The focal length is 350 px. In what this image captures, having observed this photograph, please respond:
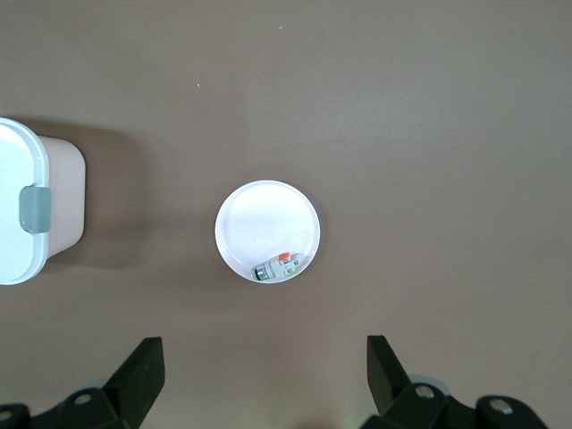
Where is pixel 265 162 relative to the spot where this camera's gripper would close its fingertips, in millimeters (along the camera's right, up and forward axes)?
(-28, 154, 443)

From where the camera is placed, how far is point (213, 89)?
1.938ft

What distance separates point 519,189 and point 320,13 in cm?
45.3

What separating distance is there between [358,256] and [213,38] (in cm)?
45.1

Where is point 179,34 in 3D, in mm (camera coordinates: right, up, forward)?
(-184, 306, 579)

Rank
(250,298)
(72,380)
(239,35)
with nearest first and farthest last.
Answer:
(239,35) < (250,298) < (72,380)

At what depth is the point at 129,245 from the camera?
64.0 centimetres

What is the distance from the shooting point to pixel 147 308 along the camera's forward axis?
0.658 m

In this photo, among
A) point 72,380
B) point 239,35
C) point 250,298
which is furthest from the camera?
point 72,380

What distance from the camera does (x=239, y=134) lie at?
60.1 cm

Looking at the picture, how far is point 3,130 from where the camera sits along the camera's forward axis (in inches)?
18.08

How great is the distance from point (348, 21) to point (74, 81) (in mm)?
480

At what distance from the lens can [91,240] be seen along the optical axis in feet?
2.106

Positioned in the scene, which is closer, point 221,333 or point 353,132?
point 353,132

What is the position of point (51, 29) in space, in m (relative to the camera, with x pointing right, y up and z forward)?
(-0.405, 0.320, 0.586)

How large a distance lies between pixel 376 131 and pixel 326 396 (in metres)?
0.508

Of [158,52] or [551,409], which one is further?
[551,409]

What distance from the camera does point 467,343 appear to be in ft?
2.106

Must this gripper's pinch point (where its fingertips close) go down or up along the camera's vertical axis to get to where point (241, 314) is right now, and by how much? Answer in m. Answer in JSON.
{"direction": "down", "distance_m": 0.125}

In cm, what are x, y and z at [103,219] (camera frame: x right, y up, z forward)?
(-34.1, -0.6, 63.4)

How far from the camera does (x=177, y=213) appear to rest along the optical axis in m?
0.627

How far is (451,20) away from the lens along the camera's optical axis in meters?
0.557

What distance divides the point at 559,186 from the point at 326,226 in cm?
40.7

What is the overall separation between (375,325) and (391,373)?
0.565 m

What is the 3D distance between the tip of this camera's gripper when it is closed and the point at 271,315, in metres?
0.503

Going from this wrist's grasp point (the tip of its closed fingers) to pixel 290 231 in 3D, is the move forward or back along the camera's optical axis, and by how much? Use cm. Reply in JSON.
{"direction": "forward", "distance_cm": 45.1}

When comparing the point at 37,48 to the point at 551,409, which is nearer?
the point at 37,48
